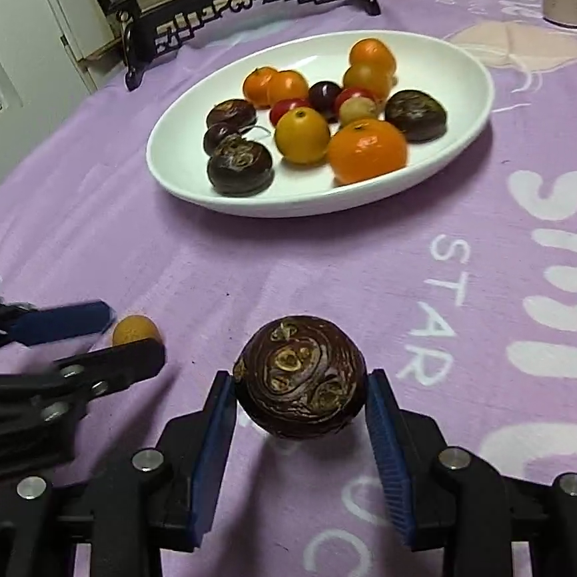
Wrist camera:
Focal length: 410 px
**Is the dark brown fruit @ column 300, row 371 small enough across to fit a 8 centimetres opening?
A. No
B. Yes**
B

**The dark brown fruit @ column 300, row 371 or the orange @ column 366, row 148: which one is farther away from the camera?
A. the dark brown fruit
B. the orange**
B

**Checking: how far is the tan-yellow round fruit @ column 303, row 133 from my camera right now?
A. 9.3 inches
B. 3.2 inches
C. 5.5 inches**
A

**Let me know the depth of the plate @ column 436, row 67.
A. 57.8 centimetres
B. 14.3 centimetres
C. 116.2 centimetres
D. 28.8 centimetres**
D

